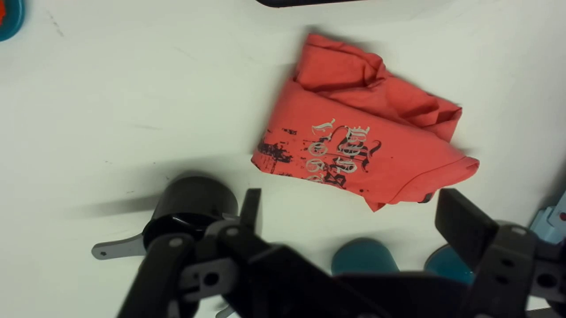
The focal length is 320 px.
How far does point (x=263, y=289) lie from the point of view of this shot? about 9 cm
Depth to point (x=381, y=86), please. about 37 cm
Is it the case that point (x=485, y=217) lies farther from the camera than point (x=387, y=172)? no
What's the distance between the shirt @ (x=398, y=154) and point (x=381, y=86)? about 10 cm
